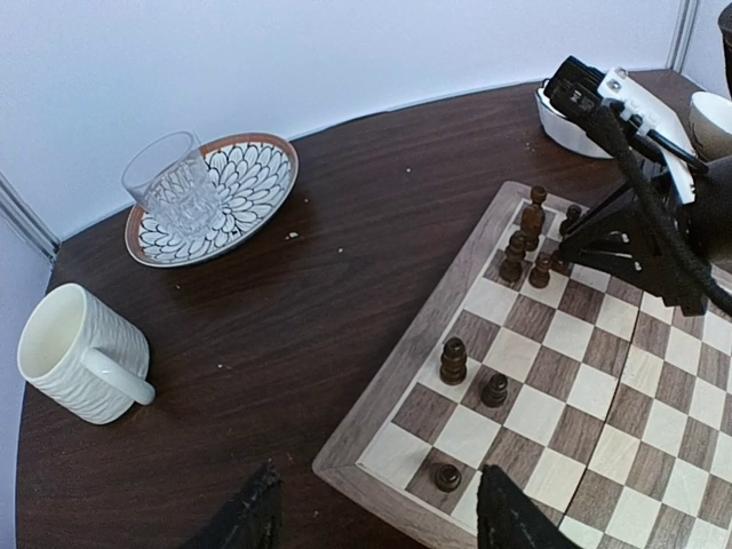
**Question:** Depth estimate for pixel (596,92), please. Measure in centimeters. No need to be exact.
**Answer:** 15 cm

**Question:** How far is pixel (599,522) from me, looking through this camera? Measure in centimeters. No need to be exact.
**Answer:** 16 cm

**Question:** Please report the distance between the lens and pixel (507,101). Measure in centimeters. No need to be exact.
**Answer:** 46 cm

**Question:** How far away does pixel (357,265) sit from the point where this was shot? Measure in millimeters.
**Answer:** 327 mm

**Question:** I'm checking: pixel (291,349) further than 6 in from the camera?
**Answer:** Yes

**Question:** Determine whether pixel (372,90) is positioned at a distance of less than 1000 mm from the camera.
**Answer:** Yes

